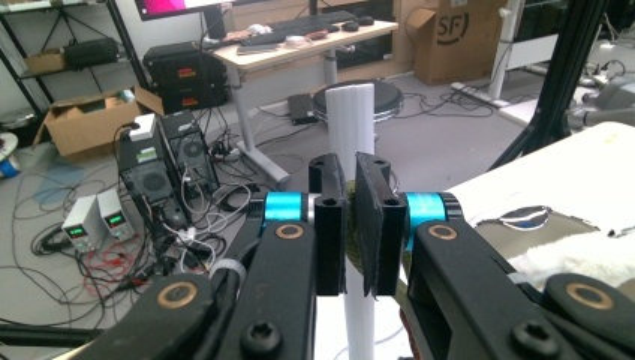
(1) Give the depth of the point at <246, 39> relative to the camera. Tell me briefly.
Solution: I'd estimate 1.41 m.
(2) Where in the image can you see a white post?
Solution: <352, 122>
